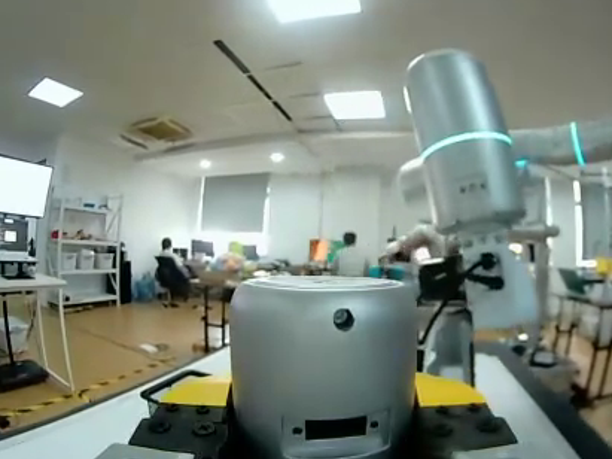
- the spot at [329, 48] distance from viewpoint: 2.3 meters
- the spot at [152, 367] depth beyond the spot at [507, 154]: 1.9 meters
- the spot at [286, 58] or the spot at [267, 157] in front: the spot at [286, 58]
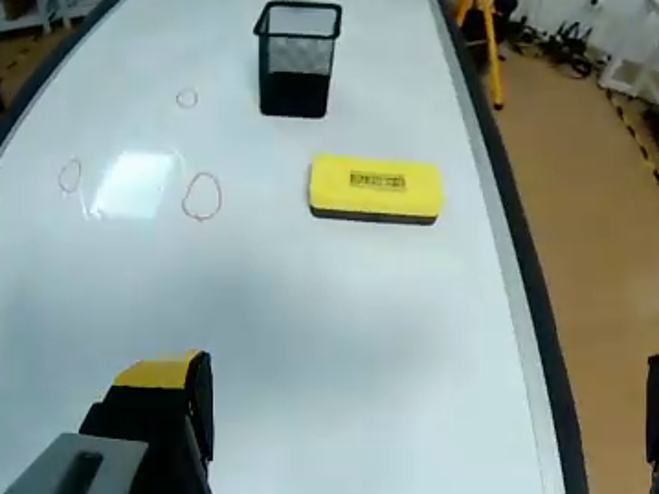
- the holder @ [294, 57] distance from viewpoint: 0.3 meters
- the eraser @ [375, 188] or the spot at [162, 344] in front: the spot at [162, 344]
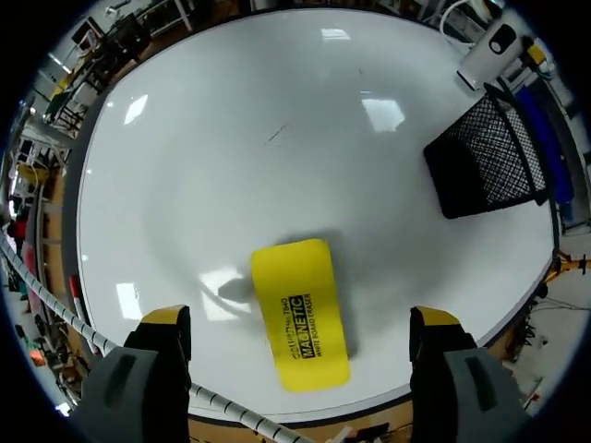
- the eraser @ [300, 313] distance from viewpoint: 0.1 meters
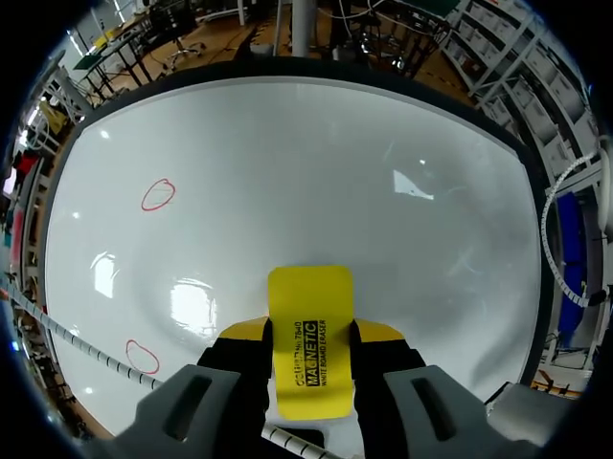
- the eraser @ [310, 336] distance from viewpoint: 0.1 meters
